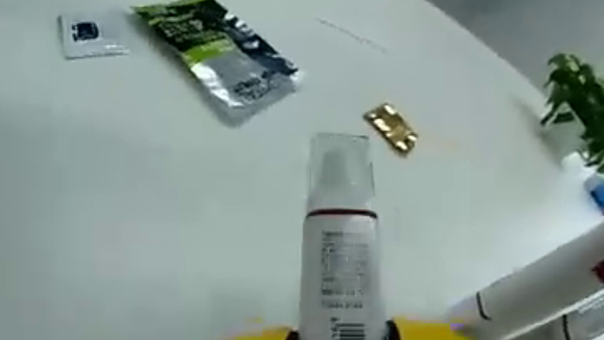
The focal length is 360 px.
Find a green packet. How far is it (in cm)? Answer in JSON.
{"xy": [213, 56], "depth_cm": 29.7}
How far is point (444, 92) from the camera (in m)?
0.588
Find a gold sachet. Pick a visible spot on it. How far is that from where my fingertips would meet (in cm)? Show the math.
Where the fingertips would meet: at (316, 299), depth ≈ 12.4 cm
Gold sachet: at (389, 126), depth ≈ 39.5 cm
Ahead = object depth − fingertip depth = 39.5 − 12.4 = 27.1 cm
Right of the fingertips ≈ 7.6 cm
Down from the fingertips ≈ -9.1 cm
Total distance = √(ahead² + right² + down²) = √(27.1² + 7.6² + (-9.1)²) = 29.6 cm
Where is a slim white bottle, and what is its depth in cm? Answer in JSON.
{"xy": [338, 293], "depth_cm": 10.2}
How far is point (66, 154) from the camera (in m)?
0.175
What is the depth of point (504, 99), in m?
0.864
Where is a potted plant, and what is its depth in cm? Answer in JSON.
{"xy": [591, 108], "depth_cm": 77.0}
